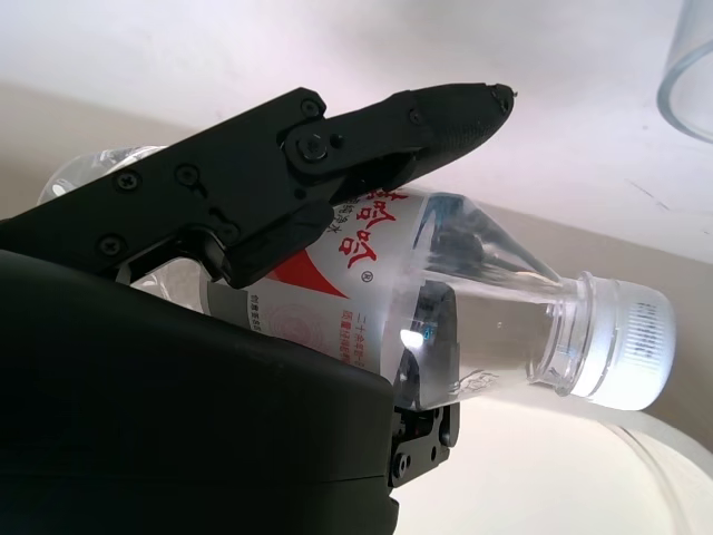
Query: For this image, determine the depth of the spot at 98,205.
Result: 66 mm or so.
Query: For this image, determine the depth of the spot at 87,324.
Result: 50 mm or so.
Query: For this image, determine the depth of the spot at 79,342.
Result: 49 mm or so.
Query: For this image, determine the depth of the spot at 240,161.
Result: 76 mm or so.
